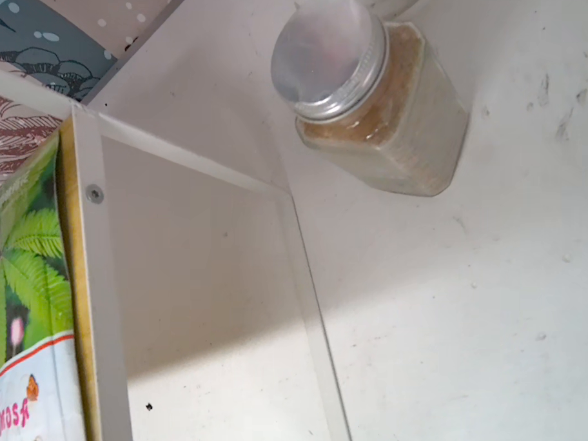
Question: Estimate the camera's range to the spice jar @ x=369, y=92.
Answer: 169 millimetres

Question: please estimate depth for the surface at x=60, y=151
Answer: 166 millimetres

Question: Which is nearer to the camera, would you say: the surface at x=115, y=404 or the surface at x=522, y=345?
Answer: the surface at x=115, y=404

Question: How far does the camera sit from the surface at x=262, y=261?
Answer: 307 millimetres

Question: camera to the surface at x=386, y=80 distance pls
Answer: 173 millimetres

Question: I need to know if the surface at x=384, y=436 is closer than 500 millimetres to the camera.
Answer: yep

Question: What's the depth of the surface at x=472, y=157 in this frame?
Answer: 249 millimetres

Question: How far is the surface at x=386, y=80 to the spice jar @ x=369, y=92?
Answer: 9 millimetres

